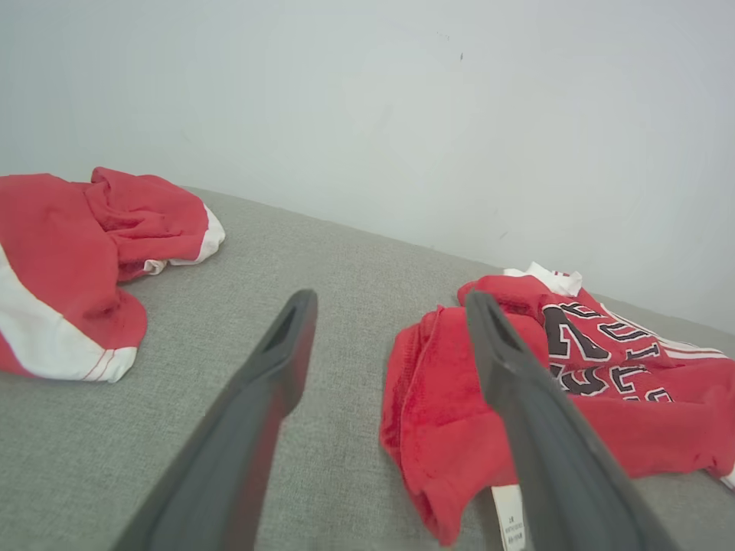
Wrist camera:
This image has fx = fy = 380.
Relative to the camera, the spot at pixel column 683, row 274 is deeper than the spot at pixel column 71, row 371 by fifty centimetres.
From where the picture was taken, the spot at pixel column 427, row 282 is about thirty-nine centimetres away.
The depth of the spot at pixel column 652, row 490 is twenty-three centimetres.
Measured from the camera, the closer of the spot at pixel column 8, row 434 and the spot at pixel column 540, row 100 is the spot at pixel column 8, row 434.
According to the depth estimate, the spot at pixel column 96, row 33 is fifty-seven centimetres from the camera.
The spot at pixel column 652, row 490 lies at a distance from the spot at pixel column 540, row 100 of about fifty-six centimetres.
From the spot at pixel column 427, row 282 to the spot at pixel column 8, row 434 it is thirty-four centimetres.
